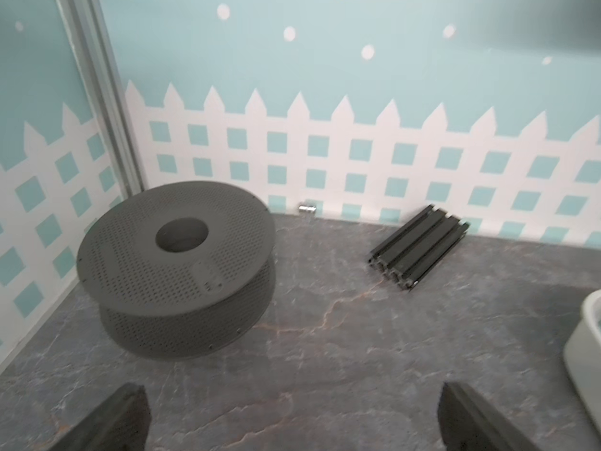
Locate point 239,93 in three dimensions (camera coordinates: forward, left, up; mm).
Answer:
(429, 84, 166)

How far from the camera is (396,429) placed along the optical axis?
0.272 meters

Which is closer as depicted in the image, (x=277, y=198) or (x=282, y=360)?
(x=282, y=360)

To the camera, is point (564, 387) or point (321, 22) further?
point (321, 22)

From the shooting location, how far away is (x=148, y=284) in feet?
0.940

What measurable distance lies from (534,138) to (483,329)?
0.806ft

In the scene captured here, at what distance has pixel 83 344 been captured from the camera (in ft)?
1.034

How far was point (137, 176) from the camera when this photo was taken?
495 mm

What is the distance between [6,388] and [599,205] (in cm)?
72.1

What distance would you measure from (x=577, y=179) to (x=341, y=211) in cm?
31.5

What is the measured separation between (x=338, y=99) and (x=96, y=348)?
0.384 m

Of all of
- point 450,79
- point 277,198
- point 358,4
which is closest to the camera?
point 358,4

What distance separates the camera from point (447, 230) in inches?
17.08

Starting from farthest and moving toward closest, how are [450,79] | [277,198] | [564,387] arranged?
[277,198] > [450,79] > [564,387]

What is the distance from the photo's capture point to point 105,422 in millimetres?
77

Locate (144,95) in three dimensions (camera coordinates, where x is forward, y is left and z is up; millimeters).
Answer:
(444, 222, 172)

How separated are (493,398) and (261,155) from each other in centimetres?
37.7

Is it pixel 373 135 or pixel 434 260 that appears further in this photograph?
pixel 373 135

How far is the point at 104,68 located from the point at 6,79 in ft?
0.399

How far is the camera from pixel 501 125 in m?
0.422

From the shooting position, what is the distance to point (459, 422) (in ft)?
0.286

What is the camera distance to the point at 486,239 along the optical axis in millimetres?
457

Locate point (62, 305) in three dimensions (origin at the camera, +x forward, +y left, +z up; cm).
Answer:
(35.0, 26.8, -8.3)
